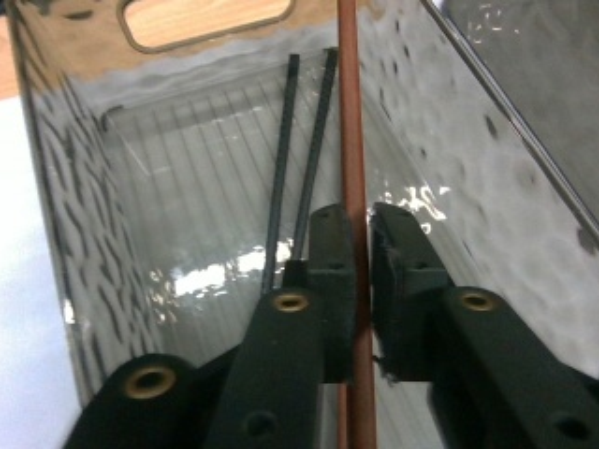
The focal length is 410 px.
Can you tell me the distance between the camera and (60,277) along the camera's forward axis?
0.115m

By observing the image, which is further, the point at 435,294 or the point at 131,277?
the point at 131,277

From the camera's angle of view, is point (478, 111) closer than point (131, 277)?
Yes

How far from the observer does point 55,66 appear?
0.184m

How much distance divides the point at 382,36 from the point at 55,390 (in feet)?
0.728

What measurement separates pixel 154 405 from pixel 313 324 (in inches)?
1.02

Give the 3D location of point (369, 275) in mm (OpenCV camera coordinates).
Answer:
(17, 12, 97)

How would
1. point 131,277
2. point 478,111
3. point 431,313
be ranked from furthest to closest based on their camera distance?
1. point 131,277
2. point 478,111
3. point 431,313

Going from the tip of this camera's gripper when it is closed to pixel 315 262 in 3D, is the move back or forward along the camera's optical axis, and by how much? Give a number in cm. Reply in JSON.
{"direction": "back", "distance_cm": 3.2}

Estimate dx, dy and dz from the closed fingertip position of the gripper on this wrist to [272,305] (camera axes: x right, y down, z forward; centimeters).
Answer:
(-2.0, 0.7, -4.1)

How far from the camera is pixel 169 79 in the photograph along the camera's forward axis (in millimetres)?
227

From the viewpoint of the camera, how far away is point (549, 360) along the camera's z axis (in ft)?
0.184

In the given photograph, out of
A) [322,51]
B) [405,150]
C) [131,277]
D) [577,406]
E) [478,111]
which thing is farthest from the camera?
[322,51]

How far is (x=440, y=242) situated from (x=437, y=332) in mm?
135

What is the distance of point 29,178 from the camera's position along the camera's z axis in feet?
0.703

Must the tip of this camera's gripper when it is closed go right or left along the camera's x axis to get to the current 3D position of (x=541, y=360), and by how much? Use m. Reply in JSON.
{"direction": "right", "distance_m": 0.019}

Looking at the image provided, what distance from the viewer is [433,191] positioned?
205 millimetres

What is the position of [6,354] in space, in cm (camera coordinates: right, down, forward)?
(-12.6, 5.6, 18.1)

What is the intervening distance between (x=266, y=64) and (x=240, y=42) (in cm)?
2.2

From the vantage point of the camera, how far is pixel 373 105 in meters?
0.231

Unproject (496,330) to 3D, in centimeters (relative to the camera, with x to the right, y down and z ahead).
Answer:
(3.2, 1.7, 6.3)

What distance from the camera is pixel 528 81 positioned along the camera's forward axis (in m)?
0.215

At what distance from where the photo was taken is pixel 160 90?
0.230 metres

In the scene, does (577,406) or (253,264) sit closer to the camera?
(577,406)

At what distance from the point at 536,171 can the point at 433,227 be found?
0.071m

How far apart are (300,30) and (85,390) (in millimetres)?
206

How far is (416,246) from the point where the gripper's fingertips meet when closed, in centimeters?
2.9
